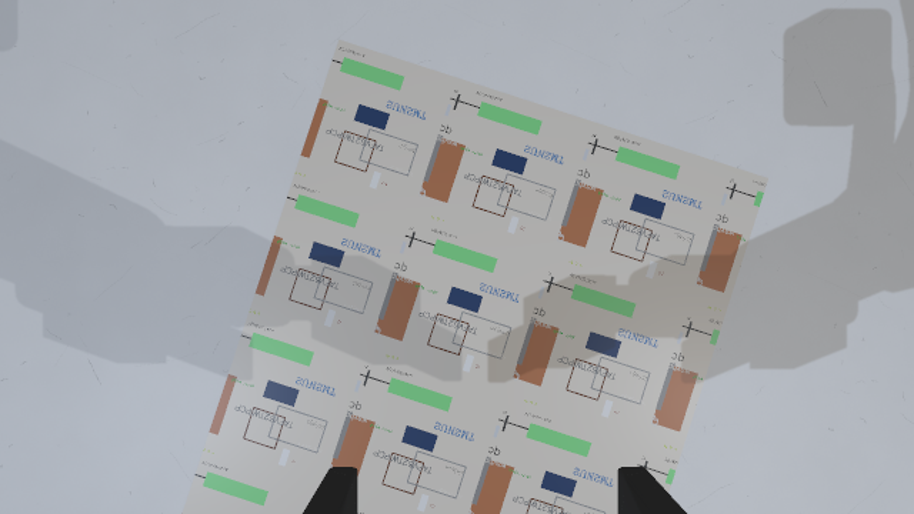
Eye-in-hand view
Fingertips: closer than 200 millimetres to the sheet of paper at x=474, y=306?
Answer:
Yep
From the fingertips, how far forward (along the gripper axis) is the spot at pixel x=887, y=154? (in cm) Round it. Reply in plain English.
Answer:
Projected onto the approach axis, the distance from the fingertips to the spot at pixel x=887, y=154 comes to 9 centimetres.
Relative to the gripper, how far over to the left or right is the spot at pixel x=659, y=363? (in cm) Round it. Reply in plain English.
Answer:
For the fingers to line up with the spot at pixel x=659, y=363, the hand should shift 8 centimetres to the right.
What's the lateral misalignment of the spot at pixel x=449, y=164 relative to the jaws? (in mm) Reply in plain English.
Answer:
Compared with the fingertips, the spot at pixel x=449, y=164 sits off to the side by 12 millimetres to the left.
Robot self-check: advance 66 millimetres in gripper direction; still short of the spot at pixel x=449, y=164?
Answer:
Yep
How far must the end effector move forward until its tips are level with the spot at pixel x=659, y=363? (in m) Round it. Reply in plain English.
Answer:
Depth-wise, along the approach, the spot at pixel x=659, y=363 lies in front of the fingers by 0.09 metres.
